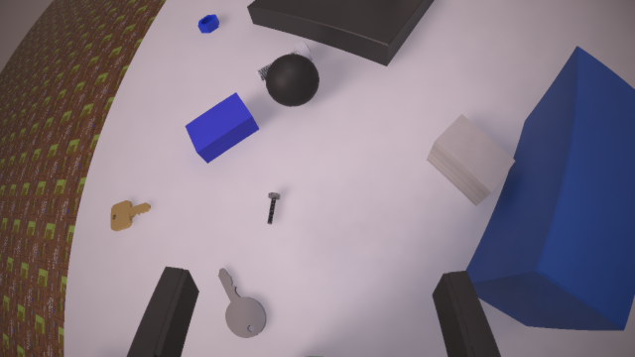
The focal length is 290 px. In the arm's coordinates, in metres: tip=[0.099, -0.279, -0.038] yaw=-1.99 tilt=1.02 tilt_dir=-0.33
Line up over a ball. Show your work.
Ball: at (292, 79)
Where the gripper would land if lowered straight down: (327, 290)
Gap right in the picture ≈ -0.019 m
Gap up in the picture ≈ 0.119 m
Picture right, in the arm's axes = (cos(yaw), sin(yaw)) = (cos(-1.99), sin(-1.99)) = (-0.407, -0.913)
Picture up, in the arm's axes = (-sin(yaw), cos(yaw)) = (0.913, -0.407)
Move = gap right × picture right + gap up × picture up = -0.019 × (-0.407, -0.913) + 0.119 × (0.913, -0.407) = (0.116, -0.031) m
Target = tip + move = (0.099, -0.279) + (0.116, -0.031) = (0.215, -0.310) m
Length of the move = √(0.116² + (-0.031)²) = 0.120 m
Lined up before the move (within 0.02 m)? 0.120 ≥ 0.02, so no
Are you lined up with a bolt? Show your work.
Bolt: at (272, 206)
Where the gripper would land if lowered straight down: (327, 290)
Gap right in the picture ≈ -0.032 m
Gap up in the picture ≈ 0.047 m
Picture right, in the arm's axes = (cos(yaw), sin(yaw)) = (cos(-1.99), sin(-1.99)) = (-0.407, -0.913)
Picture up, in the arm's axes = (-sin(yaw), cos(yaw)) = (0.913, -0.407)
Move = gap right × picture right + gap up × picture up = -0.032 × (-0.407, -0.913) + 0.047 × (0.913, -0.407) = (0.056, 0.010) m
Target = tip + move = (0.099, -0.279) + (0.056, 0.010) = (0.155, -0.269) m
Length of the move = √(0.056² + 0.010²) = 0.057 m
Lined up (within 0.02 m)? 0.057 ≥ 0.02, so no
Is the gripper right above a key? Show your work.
Key: at (242, 310)
Where the gripper would land if lowered straight down: (327, 290)
Gap right in the picture ≈ -0.046 m
Gap up in the picture ≈ -0.014 m
Picture right, in the arm's axes = (cos(yaw), sin(yaw)) = (cos(-1.99), sin(-1.99)) = (-0.407, -0.913)
Picture up, in the arm's axes = (-sin(yaw), cos(yaw)) = (0.913, -0.407)
Move = gap right × picture right + gap up × picture up = -0.046 × (-0.407, -0.913) + (-0.014) × (0.913, -0.407) = (0.006, 0.048) m
Target = tip + move = (0.099, -0.279) + (0.006, 0.048) = (0.105, -0.231) m
Length of the move = √(0.006² + 0.048²) = 0.048 m
Lined up (within 0.02 m)? 0.048 ≥ 0.02, so no
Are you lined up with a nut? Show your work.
Nut: at (210, 26)
Where the gripper would land if lowered straight down: (327, 290)
Gap right in the picture ≈ -0.115 m
Gap up in the picture ≈ 0.231 m
Picture right, in the arm's axes = (cos(yaw), sin(yaw)) = (cos(-1.99), sin(-1.99)) = (-0.407, -0.913)
Picture up, in the arm's axes = (-sin(yaw), cos(yaw)) = (0.913, -0.407)
Move = gap right × picture right + gap up × picture up = -0.115 × (-0.407, -0.913) + 0.231 × (0.913, -0.407) = (0.258, 0.011) m
Target = tip + move = (0.099, -0.279) + (0.258, 0.011) = (0.357, -0.268) m
Length of the move = √(0.258² + 0.011²) = 0.258 m
Lined up (within 0.02 m)? 0.258 ≥ 0.02, so no
